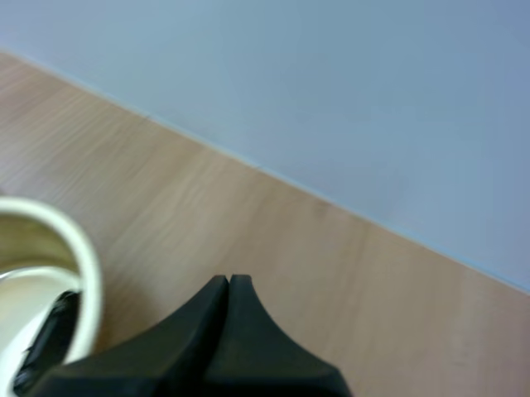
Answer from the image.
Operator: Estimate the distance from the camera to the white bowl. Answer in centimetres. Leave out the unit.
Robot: 23.7
